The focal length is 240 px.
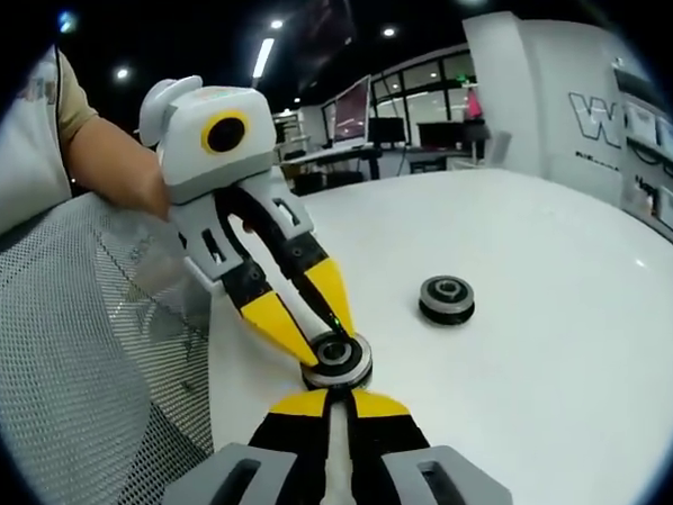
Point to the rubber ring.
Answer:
[357,372]

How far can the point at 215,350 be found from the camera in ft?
0.521

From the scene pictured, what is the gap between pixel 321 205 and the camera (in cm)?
49.5

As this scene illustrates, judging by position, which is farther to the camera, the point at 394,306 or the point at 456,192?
the point at 456,192

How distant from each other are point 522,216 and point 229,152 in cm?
43.7

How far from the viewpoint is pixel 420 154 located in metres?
1.871

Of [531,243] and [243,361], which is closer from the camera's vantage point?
[243,361]

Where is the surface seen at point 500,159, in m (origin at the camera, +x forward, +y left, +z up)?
(1.687, -1.484, 0.894)

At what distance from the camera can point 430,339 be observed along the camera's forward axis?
0.143m

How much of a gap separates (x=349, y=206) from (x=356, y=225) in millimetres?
113

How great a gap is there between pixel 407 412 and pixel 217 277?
11.1 centimetres

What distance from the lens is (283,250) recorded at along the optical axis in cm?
13.6

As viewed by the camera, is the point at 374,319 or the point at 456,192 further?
the point at 456,192

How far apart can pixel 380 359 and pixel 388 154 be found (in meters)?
2.072

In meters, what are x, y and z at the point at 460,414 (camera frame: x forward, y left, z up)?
(0.090, -0.065, -0.083)

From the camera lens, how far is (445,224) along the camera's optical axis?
316mm

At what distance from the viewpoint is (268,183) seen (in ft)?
0.480

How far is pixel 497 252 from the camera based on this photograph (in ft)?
0.750
